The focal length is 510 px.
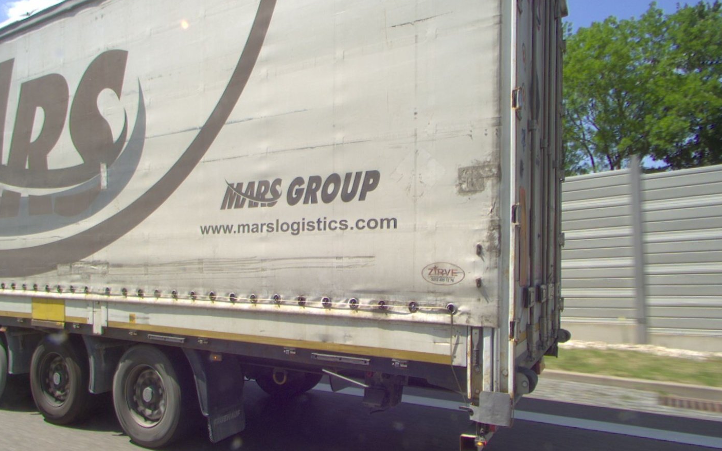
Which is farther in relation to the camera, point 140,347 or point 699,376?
point 699,376

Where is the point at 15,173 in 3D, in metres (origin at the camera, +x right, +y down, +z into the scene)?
(-3.56, -0.53, 4.93)

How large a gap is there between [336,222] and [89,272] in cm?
254

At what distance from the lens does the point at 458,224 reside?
9.63 ft

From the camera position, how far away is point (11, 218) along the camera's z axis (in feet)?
16.1

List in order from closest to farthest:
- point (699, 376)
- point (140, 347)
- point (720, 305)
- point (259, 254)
1. point (259, 254)
2. point (140, 347)
3. point (699, 376)
4. point (720, 305)

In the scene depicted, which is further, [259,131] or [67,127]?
[67,127]

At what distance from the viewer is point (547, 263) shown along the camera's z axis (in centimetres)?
271

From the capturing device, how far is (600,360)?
768 cm

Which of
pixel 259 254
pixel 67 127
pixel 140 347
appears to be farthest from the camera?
pixel 67 127

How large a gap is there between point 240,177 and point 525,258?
2.01 m

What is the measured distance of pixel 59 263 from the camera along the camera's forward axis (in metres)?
4.52

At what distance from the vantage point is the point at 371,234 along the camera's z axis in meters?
3.16

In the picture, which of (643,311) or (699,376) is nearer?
(699,376)

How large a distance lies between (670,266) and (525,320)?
7116 mm

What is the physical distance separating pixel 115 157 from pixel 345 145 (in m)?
2.28

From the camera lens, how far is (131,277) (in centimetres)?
405

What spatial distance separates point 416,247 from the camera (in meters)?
3.03

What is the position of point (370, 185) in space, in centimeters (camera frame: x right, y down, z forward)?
(5, -23, 314)

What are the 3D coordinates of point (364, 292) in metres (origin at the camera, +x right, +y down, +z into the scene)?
(0.02, 0.40, 3.13)

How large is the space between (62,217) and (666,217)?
8.70 m

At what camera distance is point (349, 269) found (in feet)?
10.5

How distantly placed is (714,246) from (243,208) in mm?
7800
